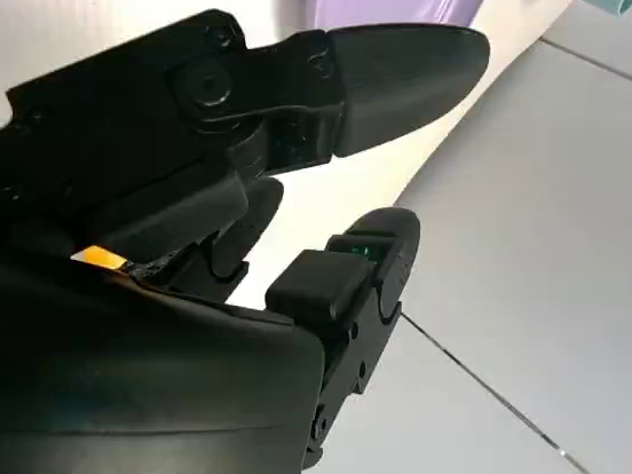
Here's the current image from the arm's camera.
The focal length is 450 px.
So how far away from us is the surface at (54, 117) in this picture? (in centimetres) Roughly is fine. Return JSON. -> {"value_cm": 6}
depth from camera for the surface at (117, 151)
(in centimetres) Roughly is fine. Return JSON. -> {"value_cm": 6}
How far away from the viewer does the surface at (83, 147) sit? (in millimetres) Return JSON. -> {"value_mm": 64}
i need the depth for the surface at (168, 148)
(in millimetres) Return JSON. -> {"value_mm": 66}
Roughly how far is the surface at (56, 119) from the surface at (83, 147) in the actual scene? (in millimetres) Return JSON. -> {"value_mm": 5}
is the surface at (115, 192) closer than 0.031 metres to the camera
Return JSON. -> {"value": false}
